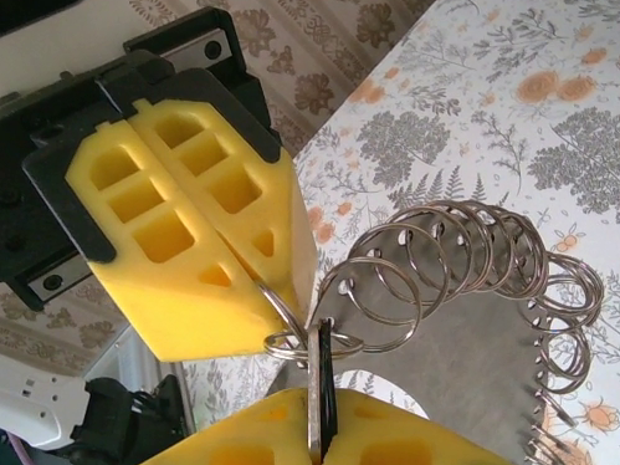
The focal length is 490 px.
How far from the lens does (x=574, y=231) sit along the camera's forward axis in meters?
0.393

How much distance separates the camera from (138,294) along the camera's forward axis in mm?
97

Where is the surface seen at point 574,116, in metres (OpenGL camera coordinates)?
(0.246, 0.108, -0.446)

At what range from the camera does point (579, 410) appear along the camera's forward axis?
12.92 inches

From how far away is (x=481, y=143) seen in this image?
50.7cm

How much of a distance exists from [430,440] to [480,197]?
0.435m

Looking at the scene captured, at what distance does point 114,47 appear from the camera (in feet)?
0.457

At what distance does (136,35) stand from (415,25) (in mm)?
649

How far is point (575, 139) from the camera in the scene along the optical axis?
0.433m

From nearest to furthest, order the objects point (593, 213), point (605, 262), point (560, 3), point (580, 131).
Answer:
point (605, 262)
point (593, 213)
point (580, 131)
point (560, 3)

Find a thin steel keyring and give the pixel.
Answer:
(283,346)

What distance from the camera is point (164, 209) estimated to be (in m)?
0.105

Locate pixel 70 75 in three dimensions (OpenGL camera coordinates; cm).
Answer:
(-6.6, 4.3, -13.3)

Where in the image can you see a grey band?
[457, 367]

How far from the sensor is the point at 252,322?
97 millimetres

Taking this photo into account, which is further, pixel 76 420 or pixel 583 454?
pixel 76 420

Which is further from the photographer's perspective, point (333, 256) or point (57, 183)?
point (333, 256)

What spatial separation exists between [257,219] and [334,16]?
70.2cm

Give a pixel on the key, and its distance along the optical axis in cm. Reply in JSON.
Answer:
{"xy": [322, 382], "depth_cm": 7.7}
